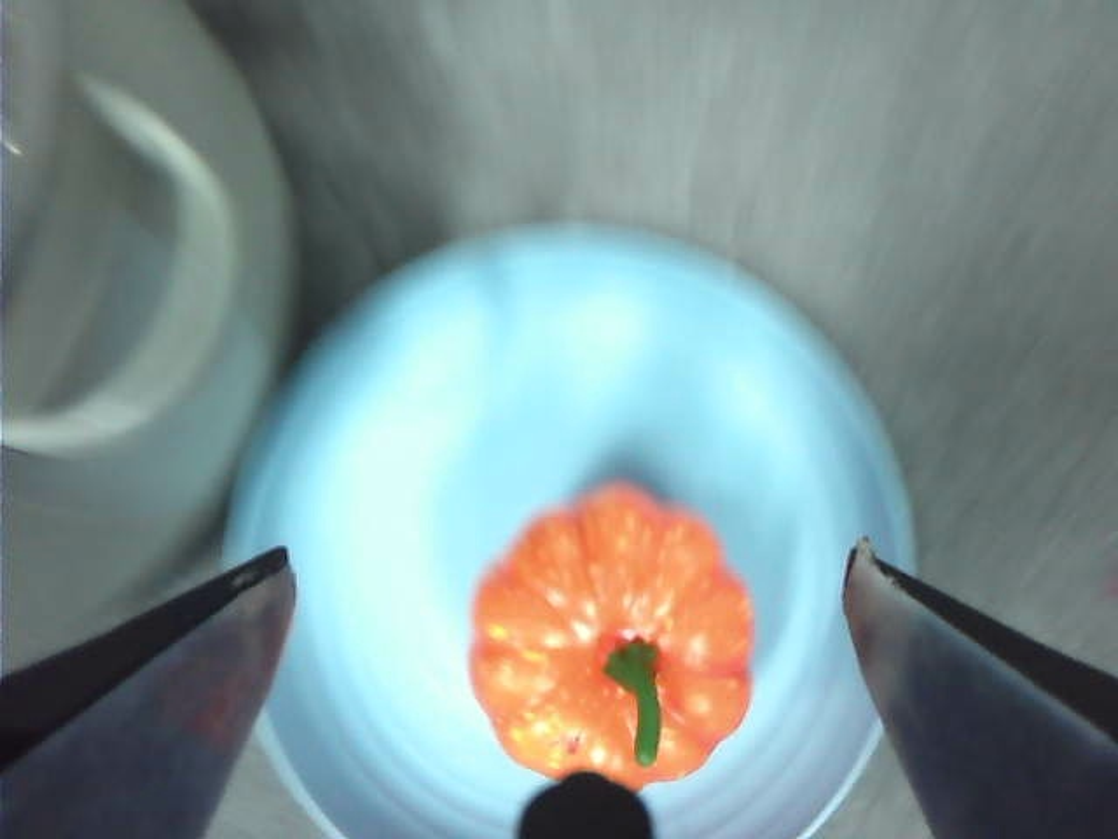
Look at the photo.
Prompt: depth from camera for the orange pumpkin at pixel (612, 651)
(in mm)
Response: around 198 millimeters

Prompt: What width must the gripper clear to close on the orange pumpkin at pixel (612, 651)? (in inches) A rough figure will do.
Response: around 3 inches

